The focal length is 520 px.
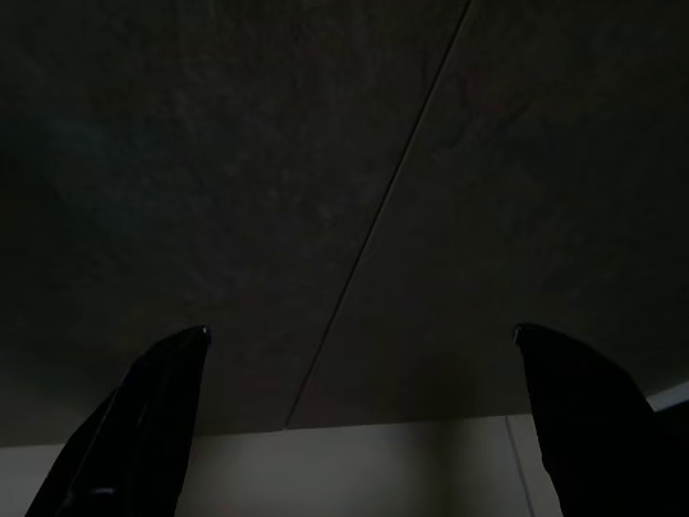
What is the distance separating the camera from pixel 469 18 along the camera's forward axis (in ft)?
0.660

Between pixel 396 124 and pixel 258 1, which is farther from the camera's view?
pixel 396 124

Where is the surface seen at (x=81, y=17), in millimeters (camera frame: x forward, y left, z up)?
(181, 94, 86)

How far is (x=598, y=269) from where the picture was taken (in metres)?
0.376

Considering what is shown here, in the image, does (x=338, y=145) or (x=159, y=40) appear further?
(x=338, y=145)

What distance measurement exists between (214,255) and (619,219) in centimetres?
25.1

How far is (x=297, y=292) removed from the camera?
1.187 feet

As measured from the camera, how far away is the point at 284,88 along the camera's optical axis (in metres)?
0.218

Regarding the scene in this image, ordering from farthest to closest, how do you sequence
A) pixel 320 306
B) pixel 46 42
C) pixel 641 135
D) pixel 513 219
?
pixel 320 306 > pixel 513 219 > pixel 641 135 > pixel 46 42

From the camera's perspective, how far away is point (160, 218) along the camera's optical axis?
0.910 feet

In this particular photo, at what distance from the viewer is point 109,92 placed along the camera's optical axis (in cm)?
20.6

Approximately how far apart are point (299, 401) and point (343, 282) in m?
0.268

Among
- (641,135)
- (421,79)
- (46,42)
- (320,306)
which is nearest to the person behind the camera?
(46,42)

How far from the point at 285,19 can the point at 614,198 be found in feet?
0.726

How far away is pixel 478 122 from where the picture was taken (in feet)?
0.808

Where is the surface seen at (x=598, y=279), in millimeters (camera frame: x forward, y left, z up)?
(388, -186, -15)

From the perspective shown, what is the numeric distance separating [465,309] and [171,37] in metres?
0.294

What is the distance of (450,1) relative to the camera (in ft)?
0.641

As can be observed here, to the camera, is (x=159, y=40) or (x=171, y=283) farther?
(x=171, y=283)

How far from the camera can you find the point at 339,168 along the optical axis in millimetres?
262

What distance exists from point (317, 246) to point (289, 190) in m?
0.055

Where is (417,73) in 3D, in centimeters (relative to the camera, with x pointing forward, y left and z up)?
(22.0, -3.0, 7.8)

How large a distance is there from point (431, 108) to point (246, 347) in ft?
0.887
